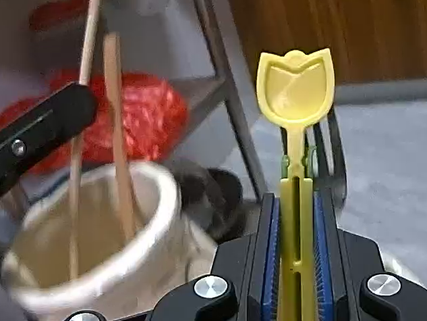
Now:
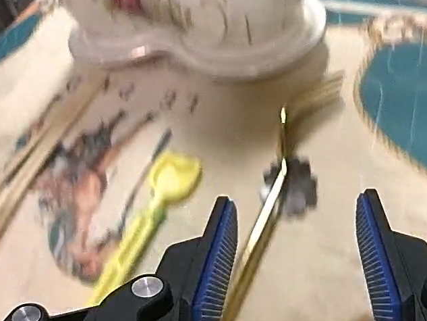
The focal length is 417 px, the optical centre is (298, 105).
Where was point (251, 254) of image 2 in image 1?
out of view
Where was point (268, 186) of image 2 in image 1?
out of view
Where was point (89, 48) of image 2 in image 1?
out of view
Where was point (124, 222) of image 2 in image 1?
out of view
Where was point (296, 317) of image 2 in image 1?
out of view
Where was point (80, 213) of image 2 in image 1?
out of view
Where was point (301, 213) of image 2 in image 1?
out of view
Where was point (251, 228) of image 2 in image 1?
out of view
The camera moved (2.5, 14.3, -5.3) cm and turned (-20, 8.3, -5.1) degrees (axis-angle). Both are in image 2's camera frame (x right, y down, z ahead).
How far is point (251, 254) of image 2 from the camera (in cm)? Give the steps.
Match in image 1: out of view, so can't triangulate
Depth ≈ 17.1 cm
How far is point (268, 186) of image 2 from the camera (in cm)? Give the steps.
Match in image 1: out of view, so can't triangulate
Depth ≈ 19.8 cm
